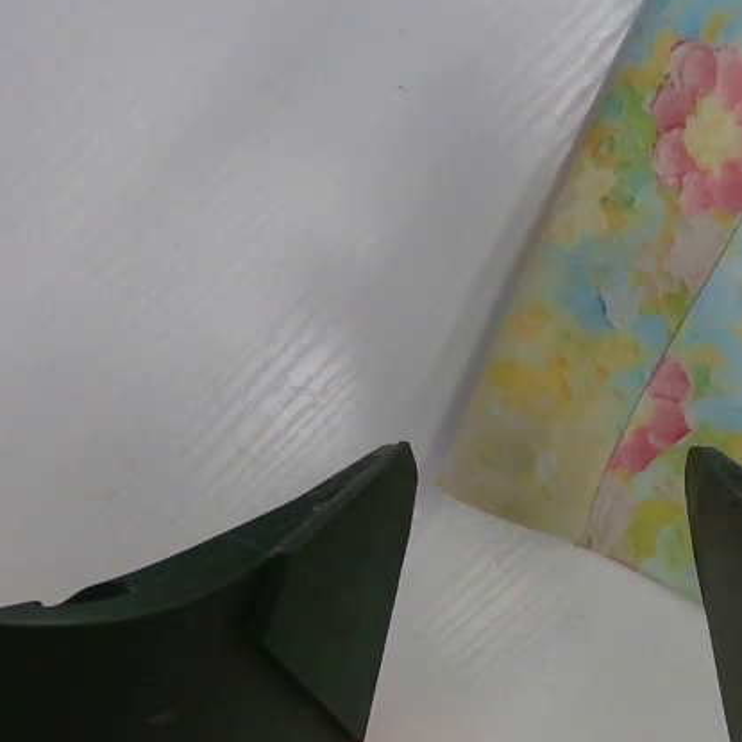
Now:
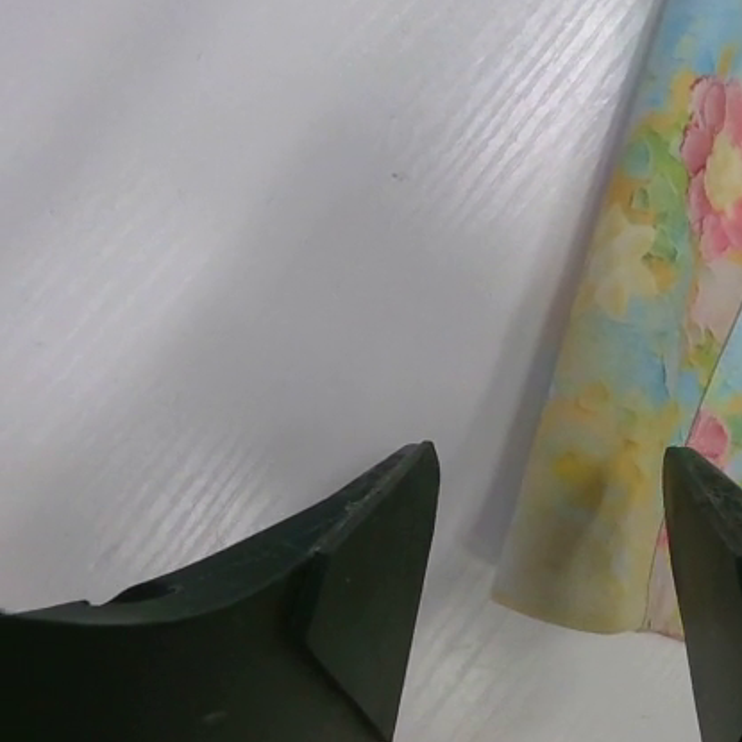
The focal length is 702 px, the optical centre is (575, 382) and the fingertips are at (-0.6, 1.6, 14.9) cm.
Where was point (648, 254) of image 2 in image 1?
[605, 197]
